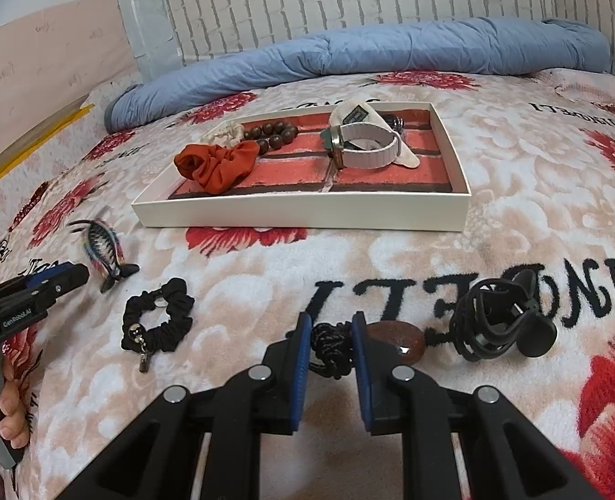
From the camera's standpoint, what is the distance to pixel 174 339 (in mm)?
165

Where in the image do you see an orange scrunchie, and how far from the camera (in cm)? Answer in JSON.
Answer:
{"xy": [219, 166], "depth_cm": 29.0}

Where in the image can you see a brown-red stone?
(398, 340)

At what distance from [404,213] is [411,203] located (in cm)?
1.1

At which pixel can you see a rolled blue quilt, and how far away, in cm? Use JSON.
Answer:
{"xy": [374, 50], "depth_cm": 64.1}

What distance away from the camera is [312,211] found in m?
0.212

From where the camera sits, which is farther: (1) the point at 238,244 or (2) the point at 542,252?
(1) the point at 238,244

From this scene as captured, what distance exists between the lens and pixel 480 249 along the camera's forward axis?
0.556ft

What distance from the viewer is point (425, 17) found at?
0.801 meters

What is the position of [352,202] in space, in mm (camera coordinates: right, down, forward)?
(32, -34, 196)

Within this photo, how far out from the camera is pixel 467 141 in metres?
0.279

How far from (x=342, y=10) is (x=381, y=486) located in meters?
1.355

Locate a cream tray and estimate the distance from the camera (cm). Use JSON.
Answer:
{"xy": [300, 215], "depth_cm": 21.8}

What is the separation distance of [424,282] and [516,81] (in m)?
0.781

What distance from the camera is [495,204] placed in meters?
0.194

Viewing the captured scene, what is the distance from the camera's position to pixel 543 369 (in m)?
0.097

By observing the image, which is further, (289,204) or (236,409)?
(289,204)

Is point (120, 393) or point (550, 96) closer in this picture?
point (120, 393)

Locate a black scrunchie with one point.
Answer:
(159, 319)

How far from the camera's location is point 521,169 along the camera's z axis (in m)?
0.219

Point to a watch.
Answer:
(366, 146)

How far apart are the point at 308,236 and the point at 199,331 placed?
0.358ft

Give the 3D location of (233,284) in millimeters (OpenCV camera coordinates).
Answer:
(-54, 25, 200)
